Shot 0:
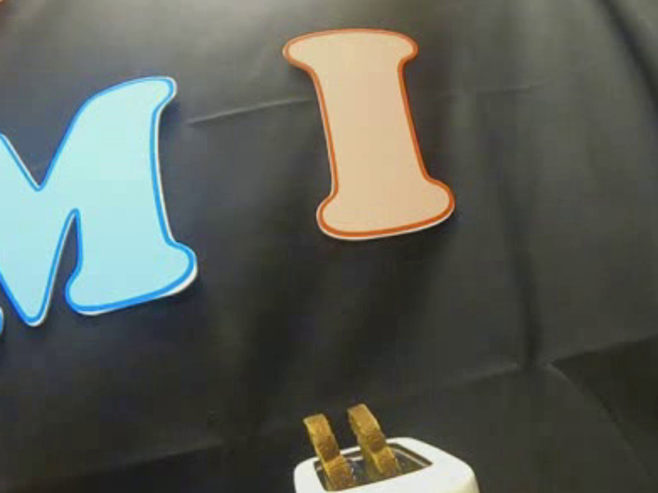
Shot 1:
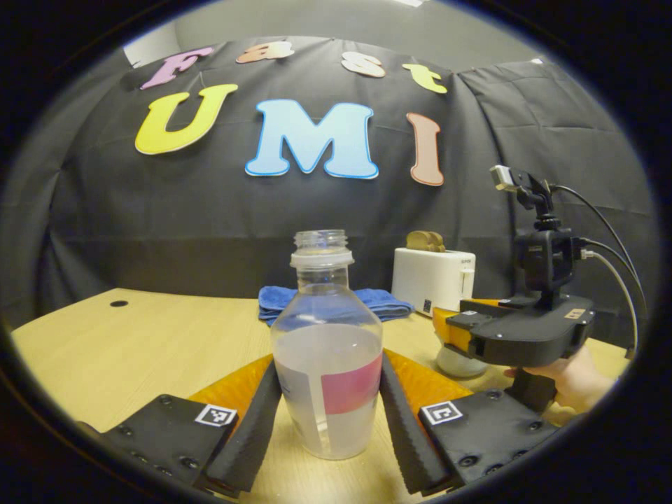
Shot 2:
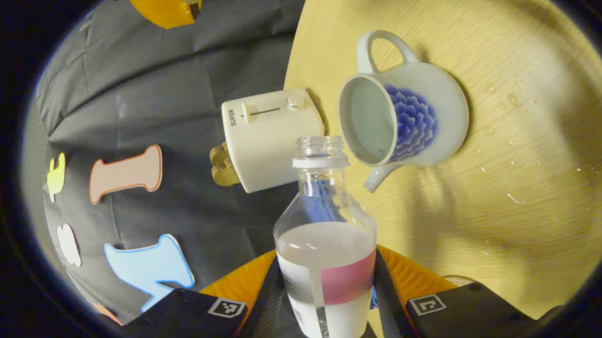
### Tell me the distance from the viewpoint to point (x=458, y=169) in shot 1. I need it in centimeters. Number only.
66.7

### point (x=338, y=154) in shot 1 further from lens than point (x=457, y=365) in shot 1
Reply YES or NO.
YES

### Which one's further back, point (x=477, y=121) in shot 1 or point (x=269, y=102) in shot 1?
point (x=477, y=121) in shot 1

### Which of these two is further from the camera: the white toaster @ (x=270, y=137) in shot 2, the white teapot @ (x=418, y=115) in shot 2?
white toaster

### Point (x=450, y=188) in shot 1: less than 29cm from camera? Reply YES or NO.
NO

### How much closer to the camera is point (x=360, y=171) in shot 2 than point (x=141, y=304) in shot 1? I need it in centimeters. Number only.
13.3

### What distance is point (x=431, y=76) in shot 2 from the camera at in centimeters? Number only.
9.5

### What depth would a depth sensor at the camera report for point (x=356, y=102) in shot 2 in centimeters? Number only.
12.2

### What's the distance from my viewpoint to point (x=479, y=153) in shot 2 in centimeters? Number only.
10.1

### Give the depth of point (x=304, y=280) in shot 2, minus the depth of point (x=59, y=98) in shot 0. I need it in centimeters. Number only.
-52.8

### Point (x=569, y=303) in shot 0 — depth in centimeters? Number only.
56.2

